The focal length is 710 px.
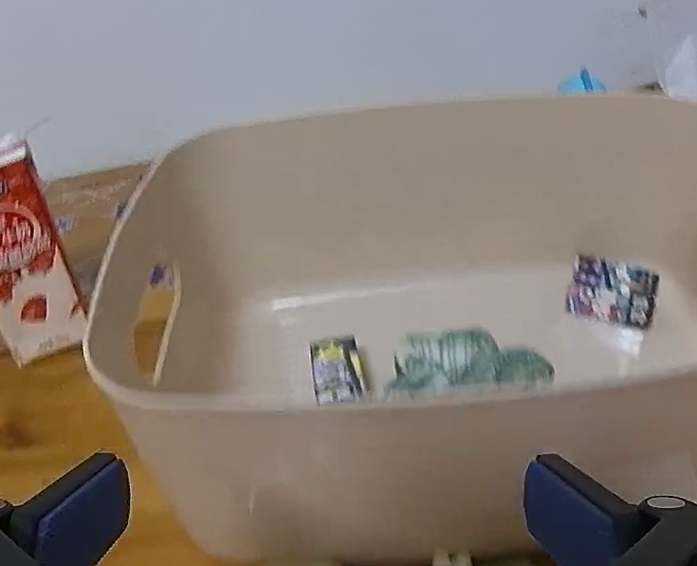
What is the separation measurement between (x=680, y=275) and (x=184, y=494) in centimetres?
30.4

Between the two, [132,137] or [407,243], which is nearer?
[407,243]

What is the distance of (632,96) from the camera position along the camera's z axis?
0.352 m

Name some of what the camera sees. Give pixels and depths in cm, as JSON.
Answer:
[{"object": "beige plastic basket", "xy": [426, 461], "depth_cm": 21.6}, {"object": "red milk carton", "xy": [8, 246], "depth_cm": 36.4}, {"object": "green scrunchie", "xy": [462, 360], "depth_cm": 34.0}, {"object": "small purple cartoon box", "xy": [610, 291], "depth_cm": 37.4}, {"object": "narrow printed box", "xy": [337, 369], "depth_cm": 35.1}]

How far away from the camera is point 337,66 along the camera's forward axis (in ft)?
1.915

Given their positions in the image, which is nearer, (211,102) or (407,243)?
(407,243)

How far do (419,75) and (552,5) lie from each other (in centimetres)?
13.5

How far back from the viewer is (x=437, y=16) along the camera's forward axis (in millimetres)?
566

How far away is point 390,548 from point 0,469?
219mm

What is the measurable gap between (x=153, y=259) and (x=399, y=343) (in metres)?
0.145

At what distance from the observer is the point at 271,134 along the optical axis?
363 mm

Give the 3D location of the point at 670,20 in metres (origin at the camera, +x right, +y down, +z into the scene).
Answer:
(0.233, -0.189, 0.447)

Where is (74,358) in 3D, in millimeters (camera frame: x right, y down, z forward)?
(-167, 46, 407)

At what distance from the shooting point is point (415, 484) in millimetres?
225

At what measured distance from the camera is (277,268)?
40.7cm

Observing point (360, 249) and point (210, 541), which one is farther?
point (360, 249)

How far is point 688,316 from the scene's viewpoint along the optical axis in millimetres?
373

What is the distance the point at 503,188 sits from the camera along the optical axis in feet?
1.260
